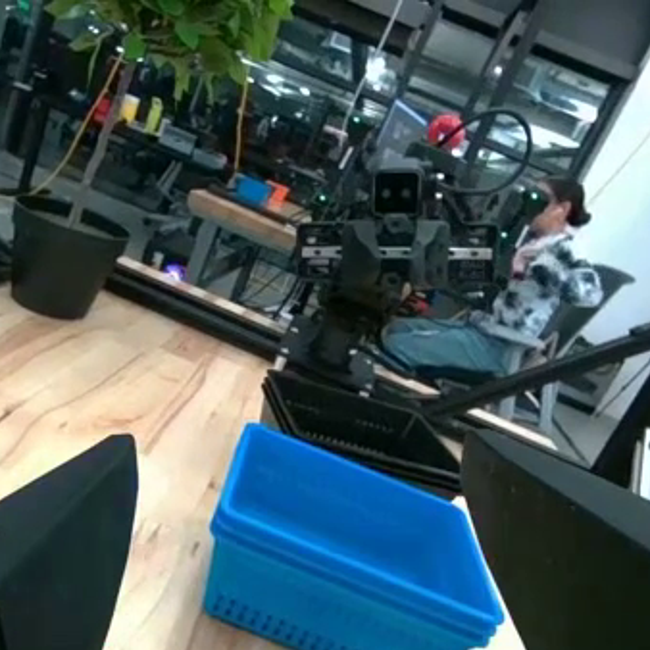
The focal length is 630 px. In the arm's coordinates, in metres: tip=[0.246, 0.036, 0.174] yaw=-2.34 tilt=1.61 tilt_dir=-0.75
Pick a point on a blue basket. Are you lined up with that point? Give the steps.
Blue basket: at (349, 575)
Spot straight below the gripper: below the image
Offset right in the image ≈ 0.088 m
Offset up in the image ≈ 0.152 m
Image right, in the arm's axes = (cos(yaw), sin(yaw)) = (cos(-2.34), sin(-2.34)) = (-0.696, -0.718)
Image up, in the arm's axes = (-sin(yaw), cos(yaw)) = (0.718, -0.696)
Move = offset right · image right + offset up · image up = 0.088 · (-0.696, -0.718) + 0.152 · (0.718, -0.696) = (0.048, -0.169) m
Target = tip + move = (0.246, 0.036) + (0.048, -0.169) = (0.294, -0.133) m
Distance to move = √(0.048² + (-0.169)²) = 0.176 m
Lined up (within 0.02 m)? 0.176 ≥ 0.02, so no
